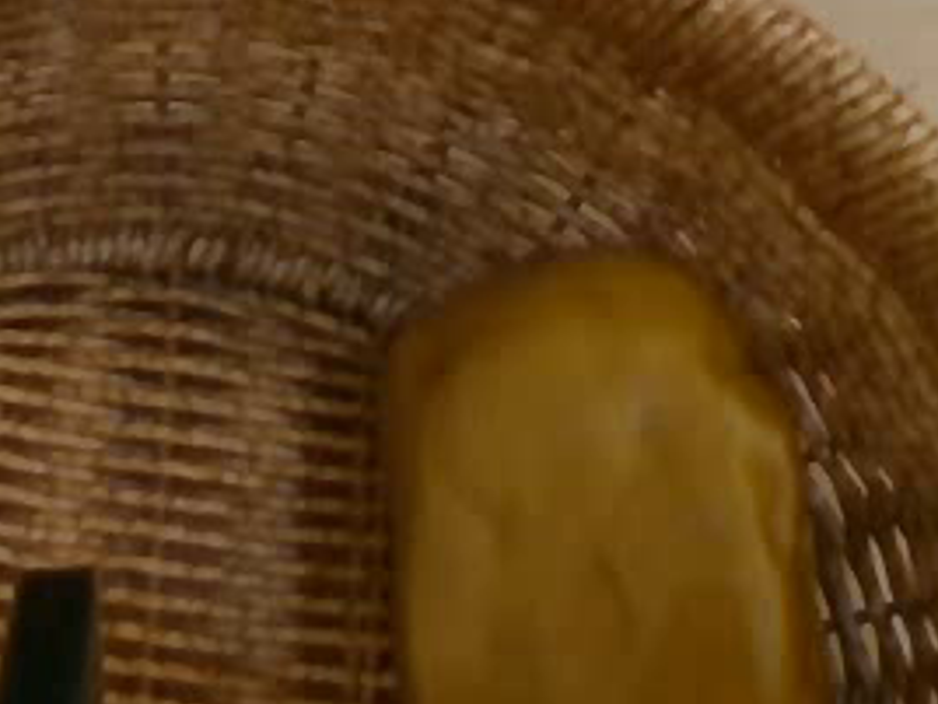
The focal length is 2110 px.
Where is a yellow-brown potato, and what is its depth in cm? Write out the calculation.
Location: (603, 597)
Edges: (401, 646), (816, 578)
Apparent size = √((816 - 401)² + (646 - 578)²) = 421 px
True size ≈ 5.2 cm
Distance = focal length · true size / apparent size = 2110 · 5.2 / 421 = 26.1 cm
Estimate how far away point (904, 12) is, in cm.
35.0
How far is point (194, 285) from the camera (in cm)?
33.0
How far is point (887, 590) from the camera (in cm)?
29.3
